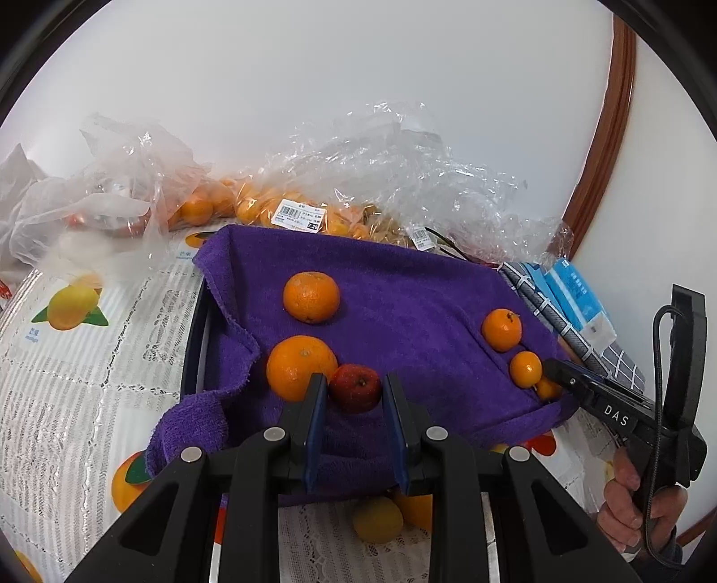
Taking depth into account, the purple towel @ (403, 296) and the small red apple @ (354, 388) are 171 millimetres apart.
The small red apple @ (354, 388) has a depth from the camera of 116 millimetres.
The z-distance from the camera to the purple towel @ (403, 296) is 272 millimetres.
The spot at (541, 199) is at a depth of 483 millimetres.
